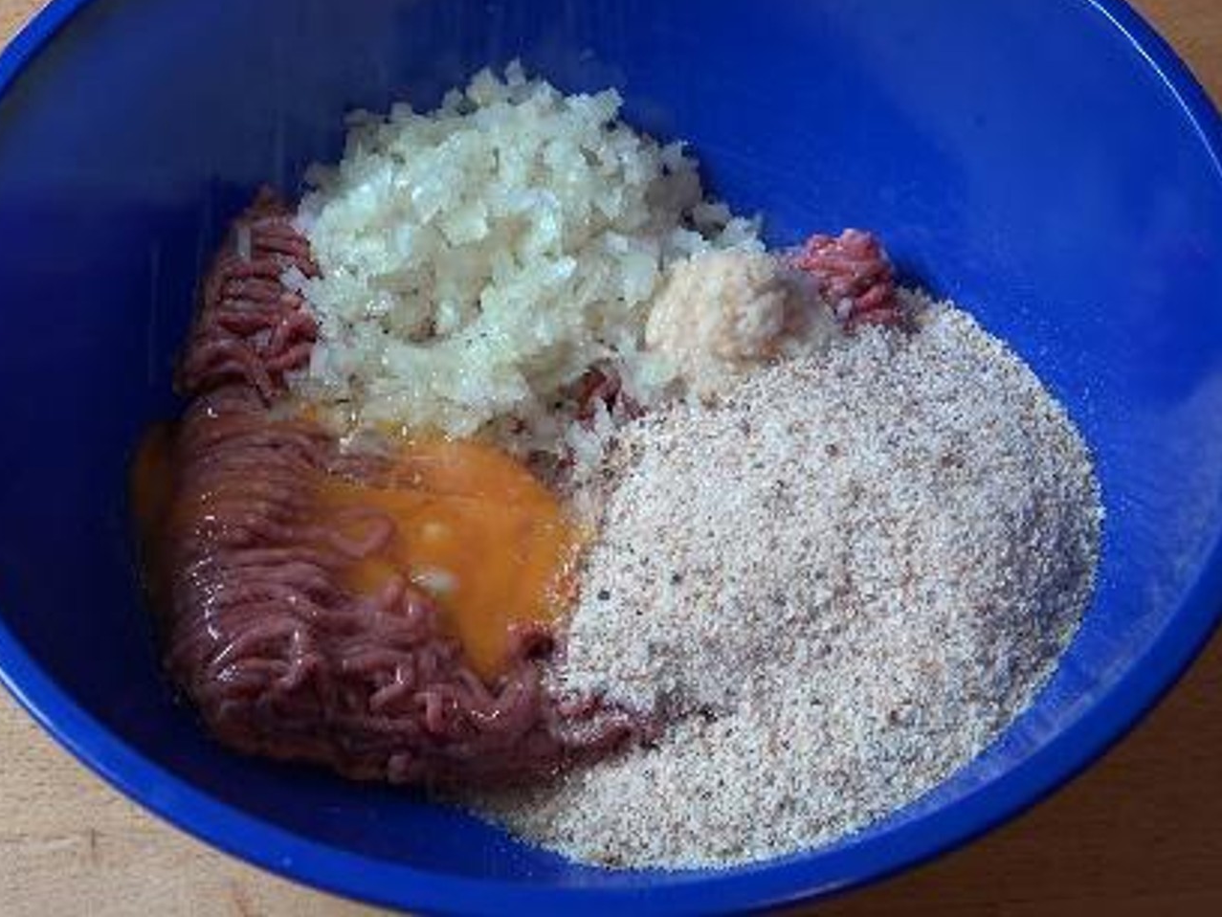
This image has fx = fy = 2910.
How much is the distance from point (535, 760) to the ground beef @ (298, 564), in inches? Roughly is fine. 2 in
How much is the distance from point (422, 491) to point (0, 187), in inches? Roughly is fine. 4 in
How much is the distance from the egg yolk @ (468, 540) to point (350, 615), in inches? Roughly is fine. 1 in
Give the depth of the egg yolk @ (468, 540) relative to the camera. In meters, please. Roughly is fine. 0.54 m
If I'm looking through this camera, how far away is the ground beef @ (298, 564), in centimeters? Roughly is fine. 54 cm
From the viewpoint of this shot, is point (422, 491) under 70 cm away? yes
